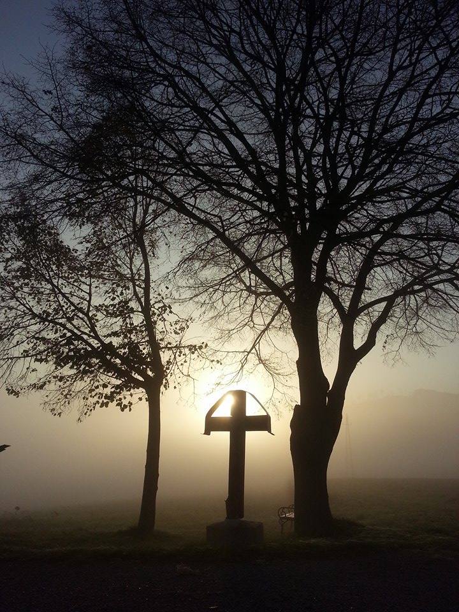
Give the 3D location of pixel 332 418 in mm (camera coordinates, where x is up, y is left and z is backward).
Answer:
(-2637, -2413, -12938)

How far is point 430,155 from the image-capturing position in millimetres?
9961

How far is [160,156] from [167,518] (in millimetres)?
19060

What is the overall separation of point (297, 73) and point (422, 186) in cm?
327

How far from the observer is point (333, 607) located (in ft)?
19.1

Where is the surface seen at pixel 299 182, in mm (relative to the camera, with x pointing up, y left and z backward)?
(2398, -1370, -10734)

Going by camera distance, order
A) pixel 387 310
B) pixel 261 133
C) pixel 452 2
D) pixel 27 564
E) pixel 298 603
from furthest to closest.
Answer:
pixel 387 310 → pixel 261 133 → pixel 452 2 → pixel 27 564 → pixel 298 603

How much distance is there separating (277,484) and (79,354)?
4708cm

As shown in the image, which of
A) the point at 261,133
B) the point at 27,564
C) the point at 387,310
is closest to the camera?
the point at 27,564

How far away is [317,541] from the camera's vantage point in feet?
29.5

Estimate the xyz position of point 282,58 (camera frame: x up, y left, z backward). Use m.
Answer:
(4.43, -0.95, -9.90)

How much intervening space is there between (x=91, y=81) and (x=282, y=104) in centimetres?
337

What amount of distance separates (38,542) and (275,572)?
16.5 feet

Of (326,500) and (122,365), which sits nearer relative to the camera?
(326,500)

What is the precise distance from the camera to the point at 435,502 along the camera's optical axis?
81.8 ft

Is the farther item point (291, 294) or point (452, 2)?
point (291, 294)

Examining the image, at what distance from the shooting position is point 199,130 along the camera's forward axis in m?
10.3

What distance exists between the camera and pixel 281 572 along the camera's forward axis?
23.1 feet

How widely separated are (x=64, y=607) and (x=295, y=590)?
2.56 m

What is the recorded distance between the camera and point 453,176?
10680 mm

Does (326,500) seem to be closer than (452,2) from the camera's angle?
No

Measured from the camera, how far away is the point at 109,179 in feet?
30.7

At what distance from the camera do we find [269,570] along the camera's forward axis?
712 cm
